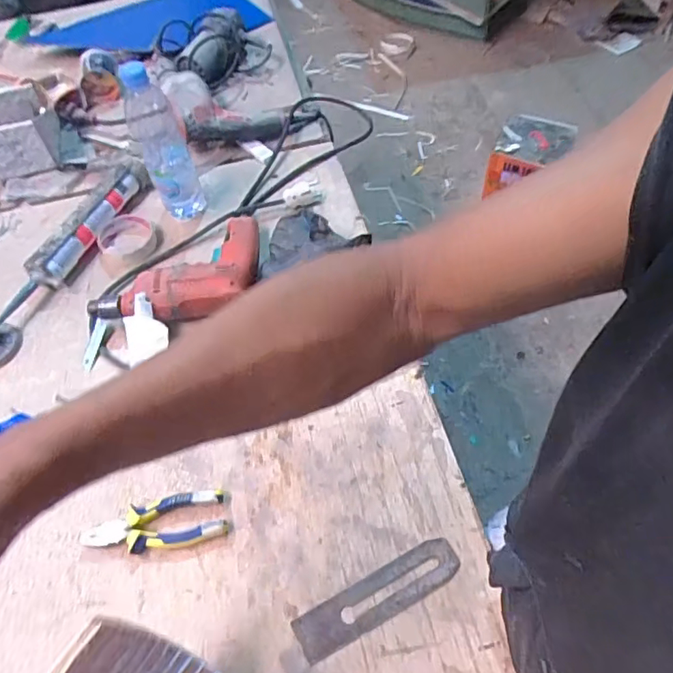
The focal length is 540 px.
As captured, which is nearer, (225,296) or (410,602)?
(410,602)

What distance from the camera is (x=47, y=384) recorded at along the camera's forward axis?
71.0 cm

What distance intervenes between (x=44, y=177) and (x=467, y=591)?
0.883 metres

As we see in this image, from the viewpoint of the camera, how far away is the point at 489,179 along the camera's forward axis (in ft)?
5.723

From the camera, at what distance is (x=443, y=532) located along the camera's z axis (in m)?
0.589

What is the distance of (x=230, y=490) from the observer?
2.016 ft

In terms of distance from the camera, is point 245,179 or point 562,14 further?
point 562,14

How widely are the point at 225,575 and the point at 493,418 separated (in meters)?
1.053

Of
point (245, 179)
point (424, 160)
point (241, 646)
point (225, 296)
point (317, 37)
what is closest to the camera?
point (241, 646)

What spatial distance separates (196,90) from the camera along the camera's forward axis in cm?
88.7

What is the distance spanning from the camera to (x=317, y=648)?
535 mm

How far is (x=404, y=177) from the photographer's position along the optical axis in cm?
202.4

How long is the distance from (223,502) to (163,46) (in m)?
0.884

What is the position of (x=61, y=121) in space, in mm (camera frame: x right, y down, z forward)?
(-472, -370, 932)

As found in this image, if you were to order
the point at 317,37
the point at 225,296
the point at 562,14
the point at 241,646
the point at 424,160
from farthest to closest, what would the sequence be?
the point at 317,37
the point at 562,14
the point at 424,160
the point at 225,296
the point at 241,646

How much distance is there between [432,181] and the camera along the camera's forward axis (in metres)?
2.018

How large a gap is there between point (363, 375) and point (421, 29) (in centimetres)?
237.2

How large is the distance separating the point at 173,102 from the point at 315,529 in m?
0.684

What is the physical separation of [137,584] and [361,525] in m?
0.247

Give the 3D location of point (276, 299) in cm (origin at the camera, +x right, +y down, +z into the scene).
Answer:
(-3.3, -2.0, 29.9)

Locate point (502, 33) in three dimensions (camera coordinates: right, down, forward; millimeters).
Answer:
(700, -1283, 2293)

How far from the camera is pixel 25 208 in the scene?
87.5cm

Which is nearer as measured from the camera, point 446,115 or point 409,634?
point 409,634
